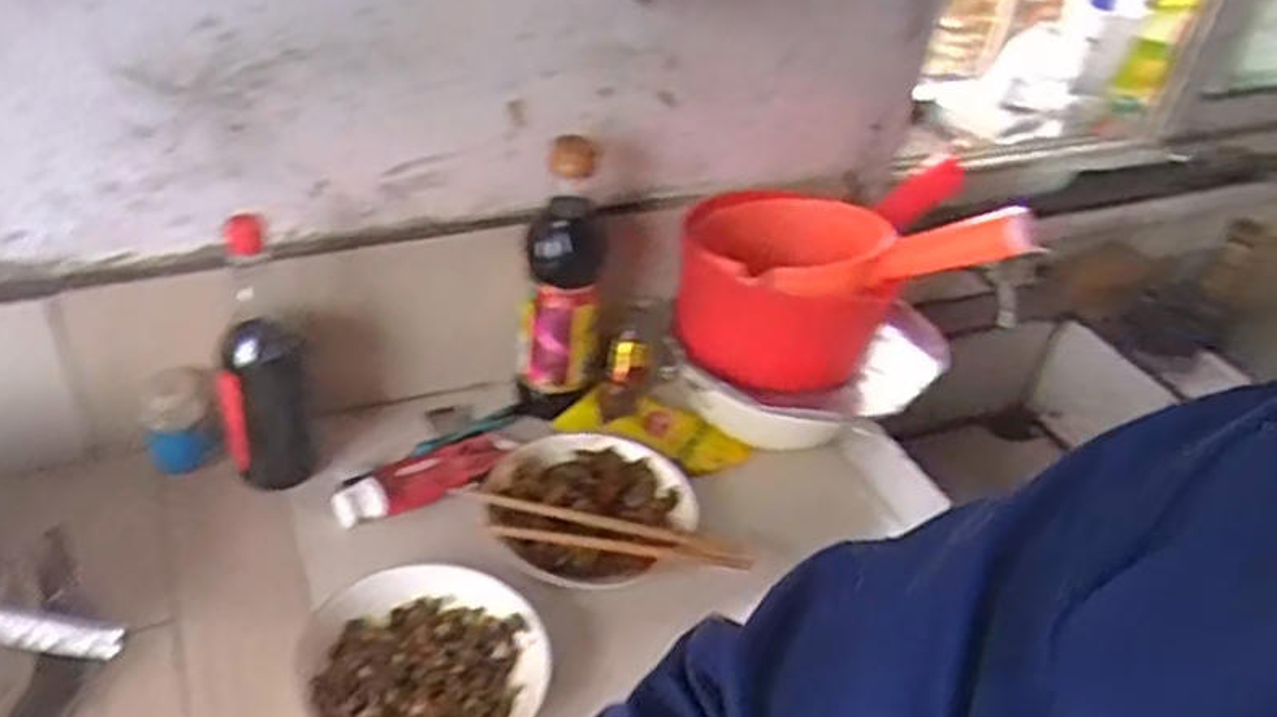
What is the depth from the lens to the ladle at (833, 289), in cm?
90.0
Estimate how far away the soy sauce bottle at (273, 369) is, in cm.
82.9
